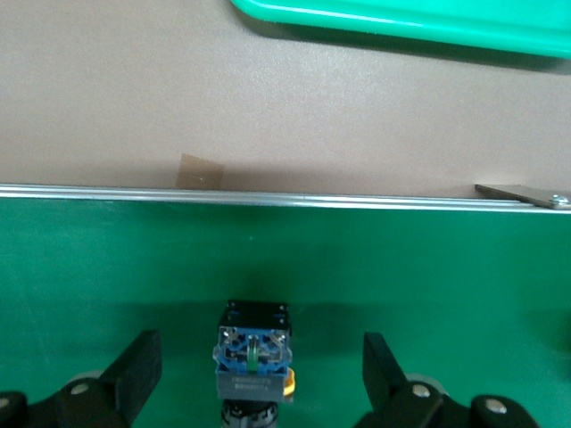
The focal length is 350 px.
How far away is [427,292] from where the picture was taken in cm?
17.9

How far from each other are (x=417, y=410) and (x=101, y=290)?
15.4cm

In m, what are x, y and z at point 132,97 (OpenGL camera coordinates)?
(-0.099, 0.075, -0.219)

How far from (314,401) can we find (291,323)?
2.02 inches

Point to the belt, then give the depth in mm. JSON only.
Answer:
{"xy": [401, 268], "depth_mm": 175}

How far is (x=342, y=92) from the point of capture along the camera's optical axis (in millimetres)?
221

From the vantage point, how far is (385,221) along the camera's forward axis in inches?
6.62

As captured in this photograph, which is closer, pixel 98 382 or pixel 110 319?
pixel 98 382

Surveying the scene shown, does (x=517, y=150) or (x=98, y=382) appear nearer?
(x=98, y=382)

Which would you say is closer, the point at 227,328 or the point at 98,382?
the point at 98,382

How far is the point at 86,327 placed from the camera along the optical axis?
0.588 feet

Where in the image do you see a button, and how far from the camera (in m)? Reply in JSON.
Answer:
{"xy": [252, 357], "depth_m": 0.150}

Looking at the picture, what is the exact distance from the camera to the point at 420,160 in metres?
0.233

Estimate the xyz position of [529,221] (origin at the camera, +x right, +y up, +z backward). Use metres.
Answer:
(0.121, -0.003, -0.171)

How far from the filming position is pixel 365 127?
0.227 m

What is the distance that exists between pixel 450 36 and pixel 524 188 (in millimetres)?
111

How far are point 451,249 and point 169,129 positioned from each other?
0.182m

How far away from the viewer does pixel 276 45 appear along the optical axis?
0.213 m

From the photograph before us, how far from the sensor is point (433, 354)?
18.8cm
